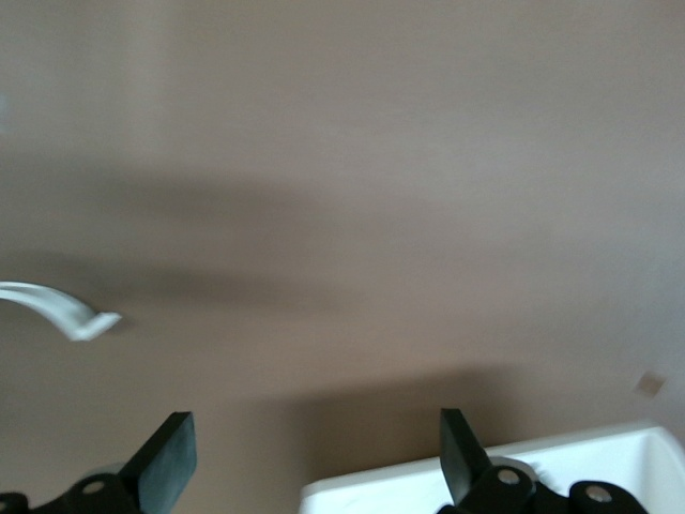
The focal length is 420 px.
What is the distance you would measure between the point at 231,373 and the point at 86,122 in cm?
25.3

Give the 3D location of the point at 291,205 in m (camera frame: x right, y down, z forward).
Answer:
(-0.048, -0.051, 0.372)

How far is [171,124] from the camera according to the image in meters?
0.346

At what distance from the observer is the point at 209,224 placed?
0.367 m

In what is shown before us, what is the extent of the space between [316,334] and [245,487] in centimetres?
18.5

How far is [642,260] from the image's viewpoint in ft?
1.387

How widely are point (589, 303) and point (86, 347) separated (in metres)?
0.495

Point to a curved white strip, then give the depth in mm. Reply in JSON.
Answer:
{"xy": [59, 308], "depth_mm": 360}

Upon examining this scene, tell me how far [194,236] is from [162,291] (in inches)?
2.37

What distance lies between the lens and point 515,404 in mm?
444

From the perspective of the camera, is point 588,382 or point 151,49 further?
point 588,382

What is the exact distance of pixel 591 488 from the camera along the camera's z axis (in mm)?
97

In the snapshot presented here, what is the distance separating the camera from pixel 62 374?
0.383 metres

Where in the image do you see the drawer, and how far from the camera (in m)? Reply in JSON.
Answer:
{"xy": [401, 492], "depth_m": 0.429}

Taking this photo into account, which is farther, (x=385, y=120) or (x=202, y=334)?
(x=202, y=334)

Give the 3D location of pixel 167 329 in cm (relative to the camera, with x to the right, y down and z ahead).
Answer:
(-16.6, 6.3, 38.4)

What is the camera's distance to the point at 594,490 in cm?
9.6

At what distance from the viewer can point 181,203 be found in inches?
14.21

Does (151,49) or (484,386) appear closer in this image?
(151,49)
